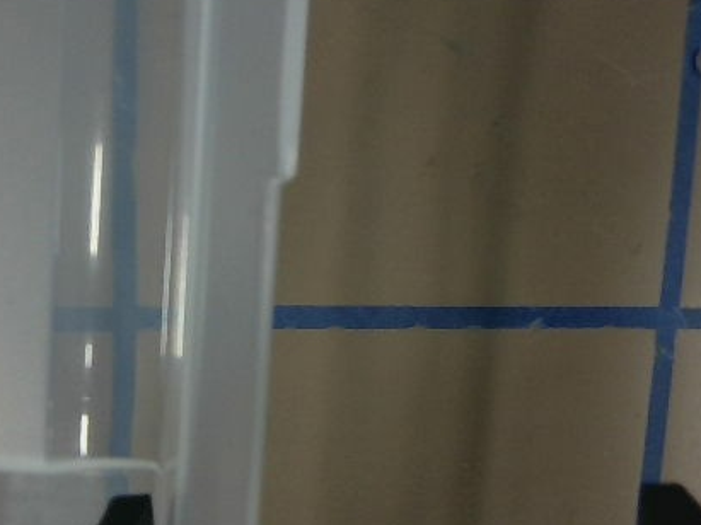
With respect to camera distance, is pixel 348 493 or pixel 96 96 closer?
pixel 96 96

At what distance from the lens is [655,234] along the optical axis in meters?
0.352

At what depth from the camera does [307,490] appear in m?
0.347

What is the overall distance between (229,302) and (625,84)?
0.190m

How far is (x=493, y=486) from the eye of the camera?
362 mm

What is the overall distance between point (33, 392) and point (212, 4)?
16.9cm

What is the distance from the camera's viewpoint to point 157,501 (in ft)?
1.099

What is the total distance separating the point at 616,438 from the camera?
1.208ft

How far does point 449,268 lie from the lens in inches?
13.32

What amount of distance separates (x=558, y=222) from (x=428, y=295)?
0.211 ft

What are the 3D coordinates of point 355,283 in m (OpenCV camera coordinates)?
(0.002, 0.009, 0.332)

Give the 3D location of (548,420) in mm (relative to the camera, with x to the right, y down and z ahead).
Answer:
(88, 70, 360)

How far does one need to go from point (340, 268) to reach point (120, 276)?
0.089 m

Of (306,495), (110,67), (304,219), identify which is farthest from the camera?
(306,495)

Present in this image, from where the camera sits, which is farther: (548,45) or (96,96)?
(548,45)

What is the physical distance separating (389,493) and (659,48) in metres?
0.224

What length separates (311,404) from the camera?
0.339 m

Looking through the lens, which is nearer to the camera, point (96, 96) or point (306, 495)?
point (96, 96)

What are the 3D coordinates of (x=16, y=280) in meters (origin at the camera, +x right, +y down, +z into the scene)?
(-0.130, 0.007, 0.308)

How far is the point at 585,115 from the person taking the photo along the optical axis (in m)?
0.335

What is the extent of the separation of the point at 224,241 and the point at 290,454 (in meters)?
0.097

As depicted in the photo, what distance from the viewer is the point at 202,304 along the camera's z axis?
322mm

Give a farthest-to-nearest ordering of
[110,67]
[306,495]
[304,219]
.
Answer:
[306,495], [304,219], [110,67]
